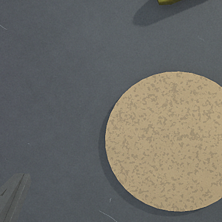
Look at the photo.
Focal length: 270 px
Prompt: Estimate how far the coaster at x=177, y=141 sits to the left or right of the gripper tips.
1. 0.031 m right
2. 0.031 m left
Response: 1

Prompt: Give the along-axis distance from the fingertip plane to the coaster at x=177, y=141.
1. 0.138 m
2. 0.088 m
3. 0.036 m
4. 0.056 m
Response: 4

